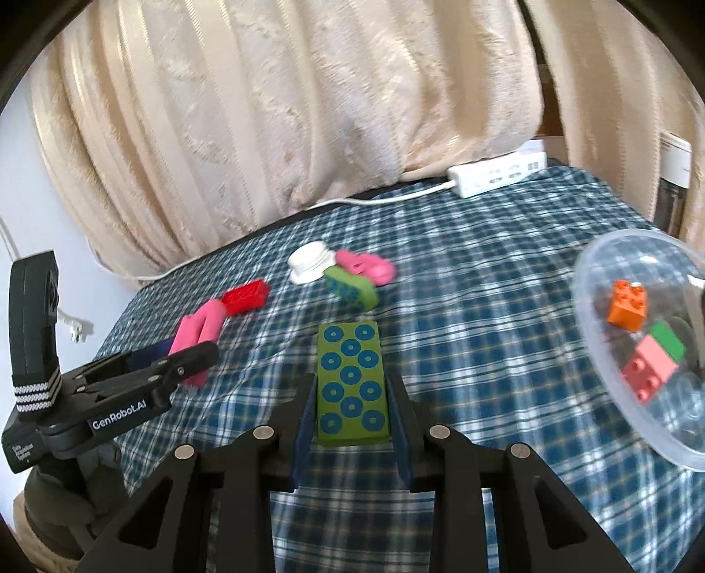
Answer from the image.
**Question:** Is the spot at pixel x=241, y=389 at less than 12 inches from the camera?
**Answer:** yes

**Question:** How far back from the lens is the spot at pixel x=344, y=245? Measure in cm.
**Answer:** 36.1 centimeters

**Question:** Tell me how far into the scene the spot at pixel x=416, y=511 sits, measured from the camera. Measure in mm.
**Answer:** 117 millimeters

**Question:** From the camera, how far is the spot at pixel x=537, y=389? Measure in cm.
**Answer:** 14.0 centimeters

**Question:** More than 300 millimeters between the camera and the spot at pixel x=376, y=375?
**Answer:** no

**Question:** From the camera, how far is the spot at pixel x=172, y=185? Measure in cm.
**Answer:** 45.3 centimeters

